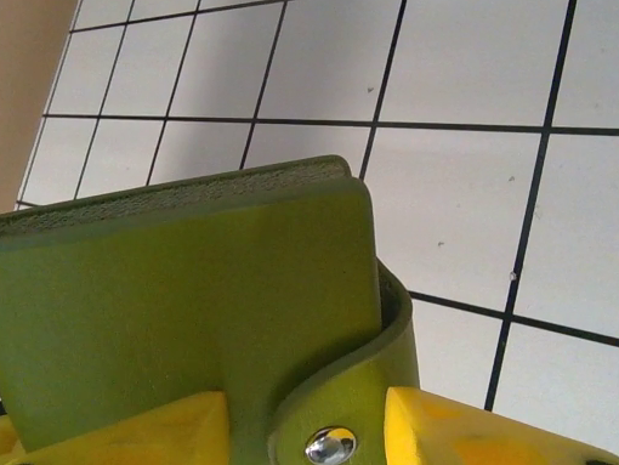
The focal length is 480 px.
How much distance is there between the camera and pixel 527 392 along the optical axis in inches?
9.14

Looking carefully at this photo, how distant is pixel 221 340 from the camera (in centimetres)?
8.2

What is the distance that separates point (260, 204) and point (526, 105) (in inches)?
9.27

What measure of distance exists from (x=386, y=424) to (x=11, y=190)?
56.6 cm

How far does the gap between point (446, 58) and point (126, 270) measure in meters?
0.267

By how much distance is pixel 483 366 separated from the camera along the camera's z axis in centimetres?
24.5

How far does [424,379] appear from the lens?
0.845 feet

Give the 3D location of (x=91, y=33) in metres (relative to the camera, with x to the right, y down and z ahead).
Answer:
(-0.234, -0.214, 0.507)

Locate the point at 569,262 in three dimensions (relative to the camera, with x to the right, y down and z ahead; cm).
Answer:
(12.7, 1.5, 23.6)

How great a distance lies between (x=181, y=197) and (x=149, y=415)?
0.038 m

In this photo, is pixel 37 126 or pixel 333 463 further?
pixel 37 126

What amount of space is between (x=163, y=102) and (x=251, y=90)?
9.8 cm

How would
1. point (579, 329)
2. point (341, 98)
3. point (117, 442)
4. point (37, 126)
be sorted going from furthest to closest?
point (37, 126)
point (341, 98)
point (579, 329)
point (117, 442)

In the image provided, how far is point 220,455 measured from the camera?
8.5cm

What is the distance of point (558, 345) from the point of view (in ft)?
0.754

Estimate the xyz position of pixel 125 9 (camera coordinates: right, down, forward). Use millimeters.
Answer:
(-188, -228, 483)

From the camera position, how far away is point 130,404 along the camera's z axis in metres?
0.087

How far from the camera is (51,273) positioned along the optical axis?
7.6cm

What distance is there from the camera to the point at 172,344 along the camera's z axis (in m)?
0.082

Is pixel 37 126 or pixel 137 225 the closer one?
pixel 137 225

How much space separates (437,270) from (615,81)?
129 mm

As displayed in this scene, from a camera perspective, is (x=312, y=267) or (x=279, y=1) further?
(x=279, y=1)

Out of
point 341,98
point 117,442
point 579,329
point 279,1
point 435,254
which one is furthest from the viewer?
point 279,1
